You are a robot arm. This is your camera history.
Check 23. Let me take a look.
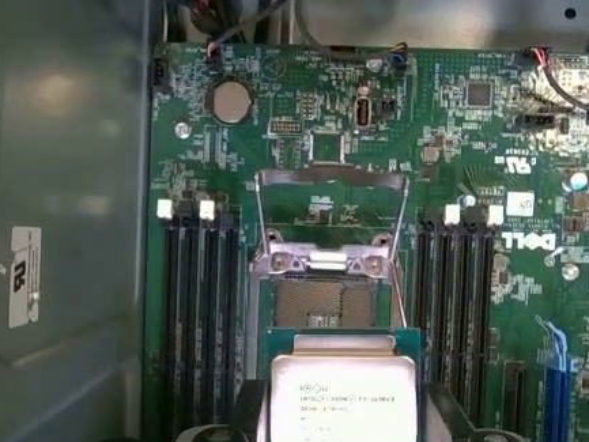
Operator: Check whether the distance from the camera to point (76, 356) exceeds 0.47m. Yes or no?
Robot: no
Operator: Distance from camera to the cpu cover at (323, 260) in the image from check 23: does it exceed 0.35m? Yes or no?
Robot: no
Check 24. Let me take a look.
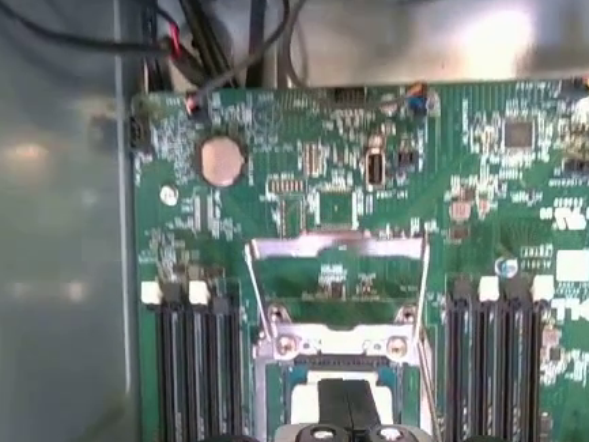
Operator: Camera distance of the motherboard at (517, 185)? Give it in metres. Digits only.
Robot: 0.216
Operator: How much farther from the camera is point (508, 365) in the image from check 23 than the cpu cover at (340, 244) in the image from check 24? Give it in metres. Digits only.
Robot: 0.035
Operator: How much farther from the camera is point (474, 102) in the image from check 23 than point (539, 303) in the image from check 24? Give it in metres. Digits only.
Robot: 0.062
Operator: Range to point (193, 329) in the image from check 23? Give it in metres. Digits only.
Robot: 0.266
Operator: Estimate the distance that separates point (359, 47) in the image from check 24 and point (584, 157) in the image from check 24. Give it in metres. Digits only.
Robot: 0.103
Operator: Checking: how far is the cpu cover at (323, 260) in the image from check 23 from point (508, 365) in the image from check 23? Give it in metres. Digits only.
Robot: 0.106
